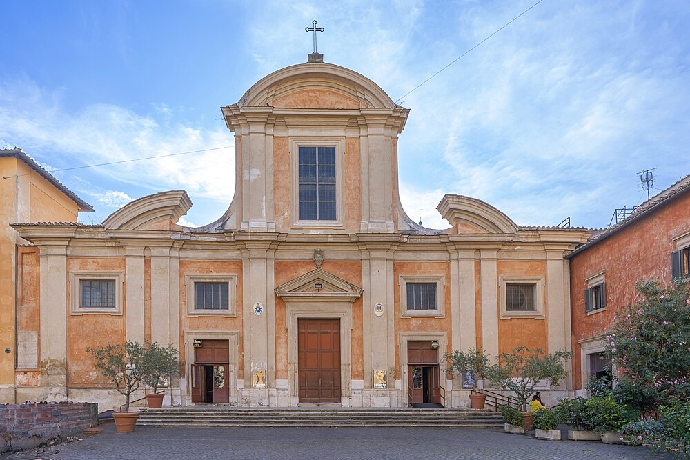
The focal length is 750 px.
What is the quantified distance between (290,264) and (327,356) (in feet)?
10.7

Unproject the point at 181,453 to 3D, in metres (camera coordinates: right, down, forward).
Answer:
(-3.52, 4.82, 16.12)

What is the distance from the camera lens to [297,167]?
25094mm

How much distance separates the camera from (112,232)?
2389 centimetres

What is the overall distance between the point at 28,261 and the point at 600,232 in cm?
1871

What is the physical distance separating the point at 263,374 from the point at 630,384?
36.8 feet

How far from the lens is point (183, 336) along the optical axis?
79.0ft

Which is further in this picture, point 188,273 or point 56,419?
point 188,273

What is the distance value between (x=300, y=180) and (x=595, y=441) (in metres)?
12.4

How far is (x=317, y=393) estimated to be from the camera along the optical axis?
79.7ft

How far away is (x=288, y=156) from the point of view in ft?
82.1

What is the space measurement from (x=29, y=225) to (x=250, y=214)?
270 inches

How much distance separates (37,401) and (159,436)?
6.41 metres

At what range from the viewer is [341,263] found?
24734 millimetres

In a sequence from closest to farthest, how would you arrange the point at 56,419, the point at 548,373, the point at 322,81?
1. the point at 56,419
2. the point at 548,373
3. the point at 322,81

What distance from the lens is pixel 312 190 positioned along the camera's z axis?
25.1 m

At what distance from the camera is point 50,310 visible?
77.1ft

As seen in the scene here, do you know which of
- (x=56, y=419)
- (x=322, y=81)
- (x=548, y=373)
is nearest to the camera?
(x=56, y=419)

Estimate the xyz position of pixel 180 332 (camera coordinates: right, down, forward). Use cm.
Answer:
(-530, 331, 2408)

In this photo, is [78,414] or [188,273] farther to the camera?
[188,273]

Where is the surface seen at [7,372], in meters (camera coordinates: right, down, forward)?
(-10.49, 4.45, 23.28)

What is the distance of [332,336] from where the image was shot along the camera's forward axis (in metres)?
24.6

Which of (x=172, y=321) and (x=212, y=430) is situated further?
(x=172, y=321)
